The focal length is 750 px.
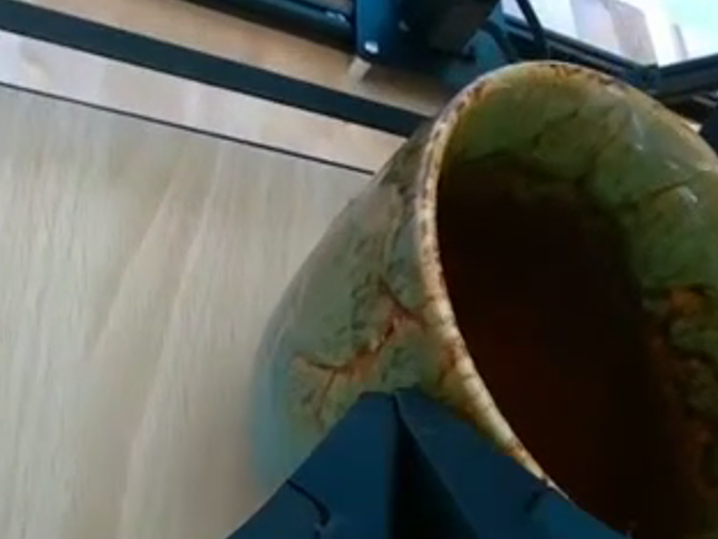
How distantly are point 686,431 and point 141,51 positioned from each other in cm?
17.3

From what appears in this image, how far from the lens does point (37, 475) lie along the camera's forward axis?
0.595ft

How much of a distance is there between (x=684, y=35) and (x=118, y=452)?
0.712 m

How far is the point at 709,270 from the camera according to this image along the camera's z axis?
161mm

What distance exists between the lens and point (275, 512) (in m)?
0.066

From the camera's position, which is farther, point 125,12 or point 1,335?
point 125,12

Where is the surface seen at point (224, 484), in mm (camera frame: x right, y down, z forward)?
(-38, 60, 203)

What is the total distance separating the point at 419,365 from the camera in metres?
0.103

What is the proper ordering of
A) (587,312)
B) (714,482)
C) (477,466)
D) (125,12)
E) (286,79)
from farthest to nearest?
(125,12)
(286,79)
(587,312)
(714,482)
(477,466)

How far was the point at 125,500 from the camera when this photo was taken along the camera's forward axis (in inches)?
7.44

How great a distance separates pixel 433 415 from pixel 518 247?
0.300 ft

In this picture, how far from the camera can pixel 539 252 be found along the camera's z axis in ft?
0.579

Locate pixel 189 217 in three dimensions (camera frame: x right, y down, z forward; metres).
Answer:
(-0.054, -0.016, 0.233)

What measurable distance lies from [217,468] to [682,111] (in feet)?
1.836

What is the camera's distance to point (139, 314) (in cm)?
21.2

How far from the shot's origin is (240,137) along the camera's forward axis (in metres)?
0.248

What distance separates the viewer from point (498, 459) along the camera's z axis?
7.9cm

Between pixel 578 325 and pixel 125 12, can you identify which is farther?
pixel 125 12

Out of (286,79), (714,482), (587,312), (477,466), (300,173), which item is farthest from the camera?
(300,173)

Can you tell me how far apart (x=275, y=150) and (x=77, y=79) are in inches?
2.68

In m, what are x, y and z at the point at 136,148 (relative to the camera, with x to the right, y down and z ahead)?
(-0.071, -0.038, 0.234)

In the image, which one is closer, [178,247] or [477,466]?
[477,466]

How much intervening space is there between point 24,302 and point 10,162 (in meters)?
0.045
